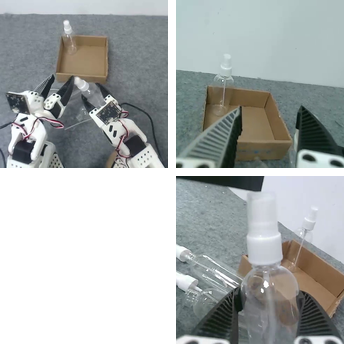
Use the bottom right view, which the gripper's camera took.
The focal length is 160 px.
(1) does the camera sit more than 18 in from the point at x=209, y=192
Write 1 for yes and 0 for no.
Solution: 1
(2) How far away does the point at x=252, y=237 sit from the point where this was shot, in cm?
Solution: around 10.6 cm
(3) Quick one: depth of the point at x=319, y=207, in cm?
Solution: around 45.1 cm
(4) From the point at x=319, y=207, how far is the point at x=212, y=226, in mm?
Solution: around 305 mm
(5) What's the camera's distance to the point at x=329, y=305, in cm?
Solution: around 30.6 cm
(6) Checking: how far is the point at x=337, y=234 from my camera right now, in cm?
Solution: around 44.0 cm
